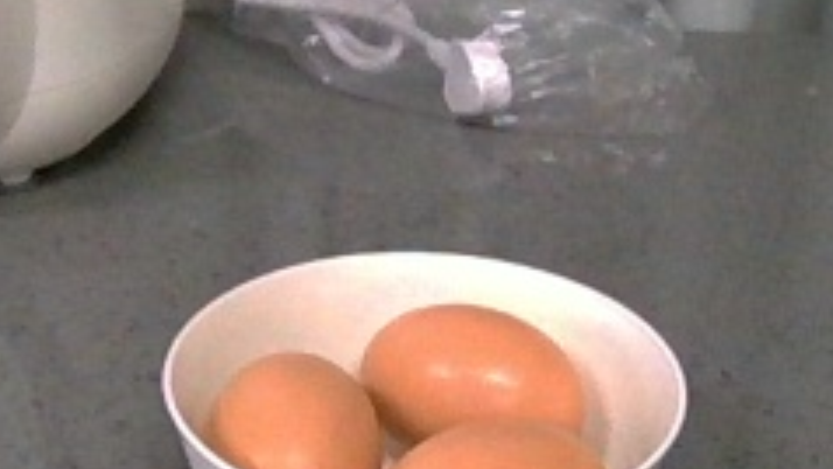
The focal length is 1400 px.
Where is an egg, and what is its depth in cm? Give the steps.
Position in the image: (474, 369)
Endpoints: (361, 376), (578, 368)
Span in the image = √((578 - 361)² + (376 - 368)²) = 217 px
True span ≈ 5.4 cm
Depth = focal length · true span / span in the image = 1400 · 5.4 / 217 = 34.8 cm
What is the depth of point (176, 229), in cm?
49.9
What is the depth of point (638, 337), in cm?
34.0
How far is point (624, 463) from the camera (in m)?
0.327
